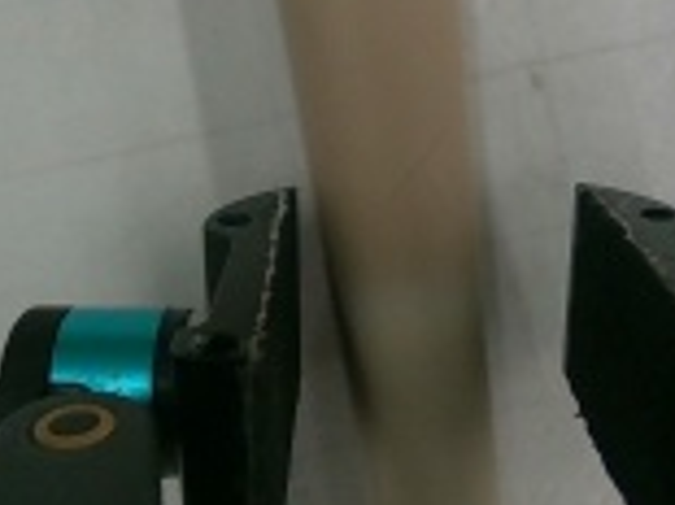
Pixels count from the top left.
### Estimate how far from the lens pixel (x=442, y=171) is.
8.8cm

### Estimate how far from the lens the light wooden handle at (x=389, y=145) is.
8.6cm

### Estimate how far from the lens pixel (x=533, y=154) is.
10.9cm

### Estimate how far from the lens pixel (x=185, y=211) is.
10.7cm

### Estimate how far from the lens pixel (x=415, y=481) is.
9.3cm

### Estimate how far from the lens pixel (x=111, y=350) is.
6.7cm

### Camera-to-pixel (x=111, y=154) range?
10.7cm

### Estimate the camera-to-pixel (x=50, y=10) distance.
10.6cm

